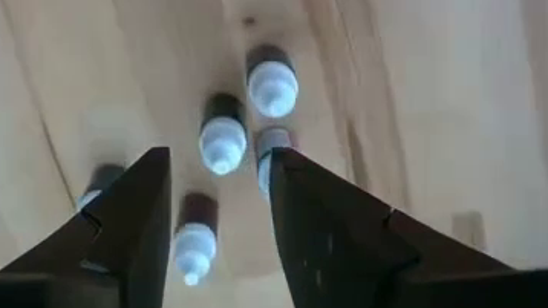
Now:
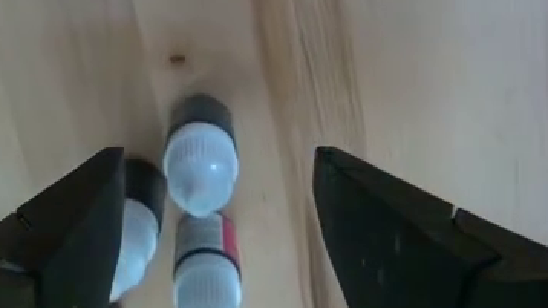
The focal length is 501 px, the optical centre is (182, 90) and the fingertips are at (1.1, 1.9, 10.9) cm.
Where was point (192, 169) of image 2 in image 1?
[270, 88]
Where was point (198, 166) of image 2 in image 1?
[271, 88]
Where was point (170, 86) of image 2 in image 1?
[245, 39]
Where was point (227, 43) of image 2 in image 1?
[284, 8]
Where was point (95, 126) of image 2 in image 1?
[194, 72]
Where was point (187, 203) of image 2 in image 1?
[268, 109]
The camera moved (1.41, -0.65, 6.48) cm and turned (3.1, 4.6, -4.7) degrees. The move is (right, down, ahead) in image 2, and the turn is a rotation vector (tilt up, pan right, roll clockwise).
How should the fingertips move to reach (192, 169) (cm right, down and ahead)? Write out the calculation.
Same point in image 1: (270, 88)
Lens distortion: small
With the camera's turn undone = (270, 88) rotated by (-3.1, -4.6, 4.7) degrees = (228, 121)
Disparity in y = 121 − 169 = -48 px
Pixels from centre = 121 − 90 = 31 px
Depth = (focal length × move down − pixels from centre × move ahead) ÷ disparity = (501 × (-0.65) − 31 × 6.48) ÷ (-48) = (-325.65 − 200.88) ÷ (-48) = -526.53 ÷ (-48) = 11.0 cm
Right of the camera = (x − centre x) × depth ÷ focal length = (192 − 182) × 11.0 ÷ 501 = 0.2 cm
Down from the camera = (y − centre y) × depth ÷ focal length = (169 − 90) × 11.0 ÷ 501 = 1.7 cm
Offset = (right, down, depth) − fingertips = (0.2, 1.7, 11.0) − (1.1, 1.9, 10.9) = (-0.9, -0.2, 0.1) cm
If I closed now, would that point be between the fingertips? yes
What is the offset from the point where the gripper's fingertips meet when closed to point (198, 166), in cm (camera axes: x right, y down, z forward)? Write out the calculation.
Same point in image 1: (271, 88)
Lens distortion: small
With the camera's turn undone = (271, 88) rotated by (-3.1, -4.6, 4.7) degrees = (229, 121)
Disparity in y = 121 − 166 = -45 px
Pixels from centre = 121 − 90 = 31 px
Depth = (focal length × move down − pixels from centre × move ahead) ÷ disparity = (501 × (-0.65) − 31 × 6.48) ÷ (-45) = (-325.65 − 200.88) ÷ (-45) = -526.53 ÷ (-45) = 11.7 cm
Right of the camera = (x − centre x) × depth ÷ focal length = (198 − 182) × 11.7 ÷ 501 = 0.4 cm
Down from the camera = (y − centre y) × depth ÷ focal length = (166 − 90) × 11.7 ÷ 501 = 1.8 cm
Offset = (right, down, depth) − fingertips = (0.4, 1.8, 11.7) − (1.1, 1.9, 10.9) = (-0.7, -0.1, 0.8) cm
If I closed now, would that point be between the fingertips? maybe
